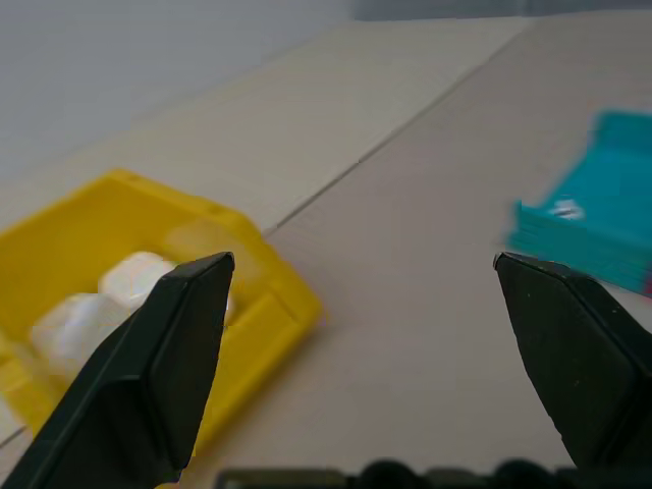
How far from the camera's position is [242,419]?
18.7 cm

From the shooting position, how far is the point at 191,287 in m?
0.074

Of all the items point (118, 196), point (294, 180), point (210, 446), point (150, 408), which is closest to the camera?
point (150, 408)

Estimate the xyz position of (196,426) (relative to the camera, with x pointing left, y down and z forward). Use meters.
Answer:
(0.024, 0.033, 0.073)

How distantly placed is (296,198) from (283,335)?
0.174m

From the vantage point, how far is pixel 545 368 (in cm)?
7.9

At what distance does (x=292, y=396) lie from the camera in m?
0.192

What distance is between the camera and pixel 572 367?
72 mm

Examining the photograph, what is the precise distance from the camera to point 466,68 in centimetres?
51.8

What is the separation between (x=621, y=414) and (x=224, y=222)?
0.159 m

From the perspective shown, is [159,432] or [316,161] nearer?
[159,432]

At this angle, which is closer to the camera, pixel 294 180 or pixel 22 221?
pixel 22 221

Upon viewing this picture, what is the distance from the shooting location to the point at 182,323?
6.9 cm

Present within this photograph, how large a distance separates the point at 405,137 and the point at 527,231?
0.194 m

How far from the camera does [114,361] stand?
61 millimetres

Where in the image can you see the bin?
(102,229)

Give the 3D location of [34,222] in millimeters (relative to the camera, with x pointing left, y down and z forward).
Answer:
(166, -14, 226)

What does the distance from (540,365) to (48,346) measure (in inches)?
9.43
